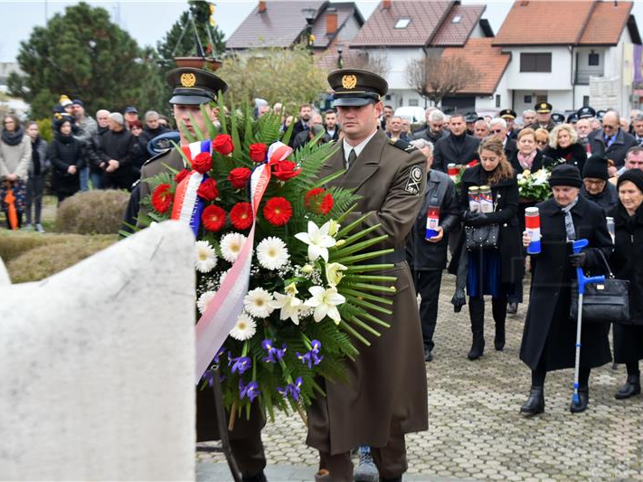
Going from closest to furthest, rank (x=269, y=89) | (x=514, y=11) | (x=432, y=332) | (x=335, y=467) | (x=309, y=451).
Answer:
1. (x=335, y=467)
2. (x=309, y=451)
3. (x=432, y=332)
4. (x=269, y=89)
5. (x=514, y=11)

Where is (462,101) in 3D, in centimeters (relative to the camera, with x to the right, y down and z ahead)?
(912, -901, 6316)

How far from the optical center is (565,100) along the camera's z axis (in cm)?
6588

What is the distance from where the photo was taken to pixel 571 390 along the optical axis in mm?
7892

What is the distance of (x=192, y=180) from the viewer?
4.31 meters

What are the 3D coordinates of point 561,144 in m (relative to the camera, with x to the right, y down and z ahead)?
(3.01, -1.22, 12.27)

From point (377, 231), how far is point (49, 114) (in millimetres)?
20900

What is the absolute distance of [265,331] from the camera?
14.1 feet

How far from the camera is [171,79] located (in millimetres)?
5679

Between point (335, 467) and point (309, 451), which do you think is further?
point (309, 451)

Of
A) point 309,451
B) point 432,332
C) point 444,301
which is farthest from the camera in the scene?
point 444,301

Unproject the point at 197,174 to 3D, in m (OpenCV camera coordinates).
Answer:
(-0.55, -0.30, 4.33)

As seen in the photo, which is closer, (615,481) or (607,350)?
(615,481)

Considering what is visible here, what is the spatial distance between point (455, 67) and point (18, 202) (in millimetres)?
43554

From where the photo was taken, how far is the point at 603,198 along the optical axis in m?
8.94

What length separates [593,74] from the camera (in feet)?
211

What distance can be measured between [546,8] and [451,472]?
211 feet

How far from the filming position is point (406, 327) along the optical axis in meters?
5.25

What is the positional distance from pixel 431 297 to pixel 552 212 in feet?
5.95

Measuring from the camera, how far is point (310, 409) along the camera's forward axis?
5.02 metres

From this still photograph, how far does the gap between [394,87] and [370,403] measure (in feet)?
193

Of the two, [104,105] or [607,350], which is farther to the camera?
[104,105]

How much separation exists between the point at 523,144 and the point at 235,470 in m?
8.34
